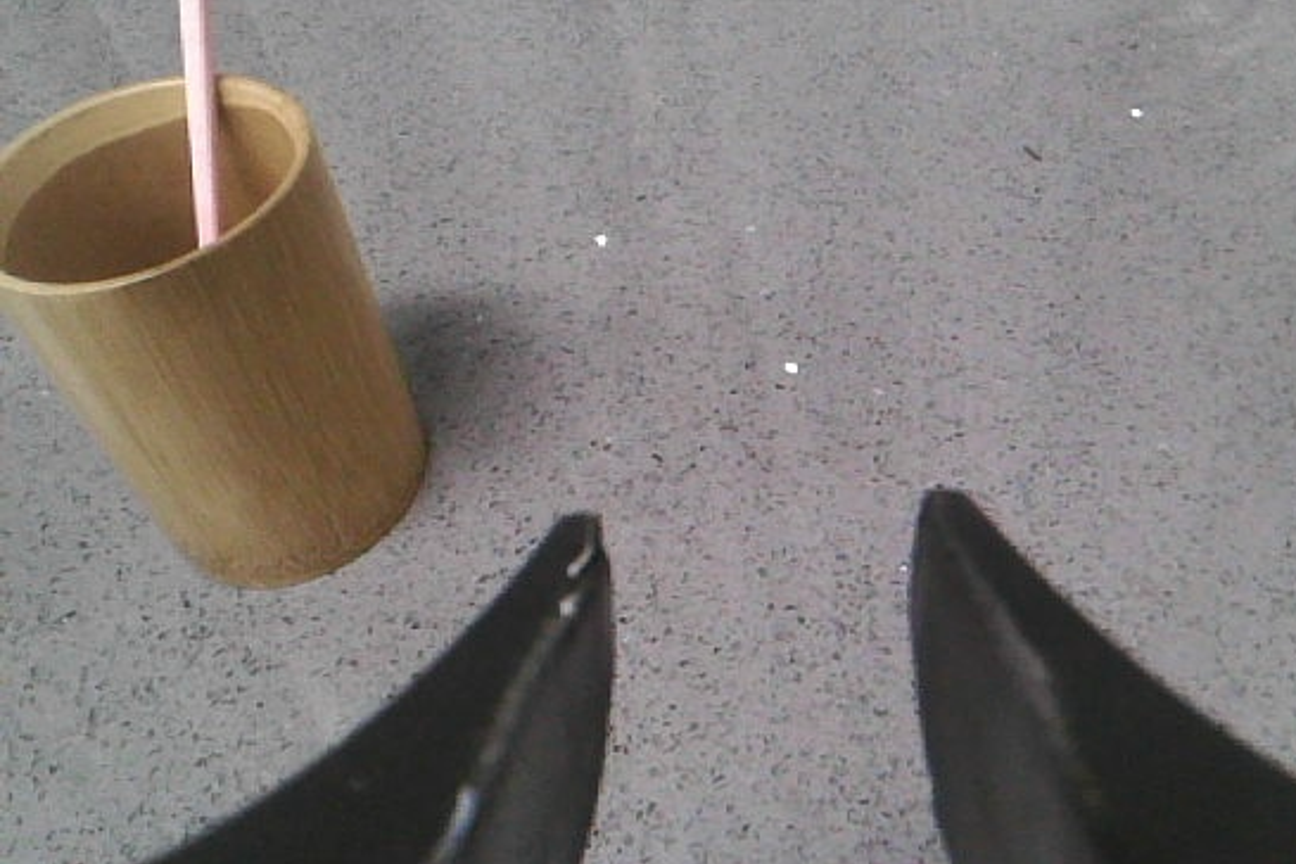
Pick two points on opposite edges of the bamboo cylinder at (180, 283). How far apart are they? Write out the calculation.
Physical size ≈ 14.6 cm
Edges: (110, 90), (291, 583)
Apparent size = √((291 - 110)² + (583 - 90)²) = 525 px
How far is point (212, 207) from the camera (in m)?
0.315
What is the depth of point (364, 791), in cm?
6.8
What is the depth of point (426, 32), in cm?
55.8
